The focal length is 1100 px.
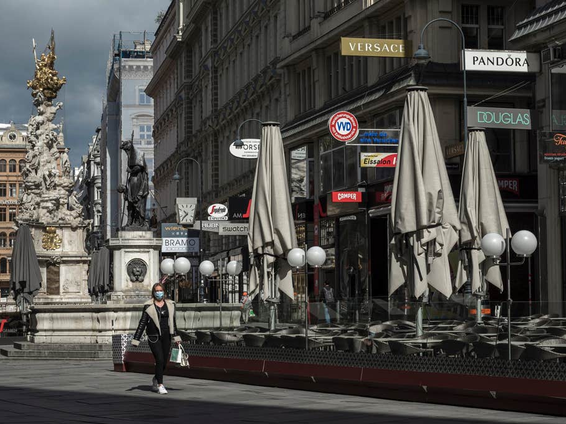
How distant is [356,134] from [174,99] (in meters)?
46.4

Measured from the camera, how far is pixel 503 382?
13.1m

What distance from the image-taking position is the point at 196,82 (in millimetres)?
70741

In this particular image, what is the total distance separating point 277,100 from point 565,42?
23.6 m

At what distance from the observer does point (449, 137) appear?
3448 centimetres

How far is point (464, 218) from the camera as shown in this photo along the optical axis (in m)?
22.0

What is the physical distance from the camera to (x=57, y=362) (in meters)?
24.9

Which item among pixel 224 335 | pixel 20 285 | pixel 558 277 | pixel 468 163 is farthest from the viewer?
pixel 20 285

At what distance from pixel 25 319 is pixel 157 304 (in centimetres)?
2405

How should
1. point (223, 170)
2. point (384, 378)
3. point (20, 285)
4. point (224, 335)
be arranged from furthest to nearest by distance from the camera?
1. point (223, 170)
2. point (20, 285)
3. point (224, 335)
4. point (384, 378)

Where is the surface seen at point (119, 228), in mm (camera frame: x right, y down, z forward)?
(-4543, 452, 30742)

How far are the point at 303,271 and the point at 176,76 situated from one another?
126 feet

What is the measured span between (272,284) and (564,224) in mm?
9179

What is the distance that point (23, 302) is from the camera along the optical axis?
36.7 meters

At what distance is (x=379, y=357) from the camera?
15.1 m

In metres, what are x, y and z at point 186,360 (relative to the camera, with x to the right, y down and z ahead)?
(-1.47, 2.25, 16.75)

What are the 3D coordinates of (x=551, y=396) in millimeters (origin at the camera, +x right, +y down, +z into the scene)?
(3013, 2072, 12396)

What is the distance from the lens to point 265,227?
817 inches

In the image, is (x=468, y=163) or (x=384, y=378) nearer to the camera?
(x=384, y=378)

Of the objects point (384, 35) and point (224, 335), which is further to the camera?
point (384, 35)

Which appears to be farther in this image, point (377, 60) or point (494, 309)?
point (377, 60)

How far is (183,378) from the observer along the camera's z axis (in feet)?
63.9

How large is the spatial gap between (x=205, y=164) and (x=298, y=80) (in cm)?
2163
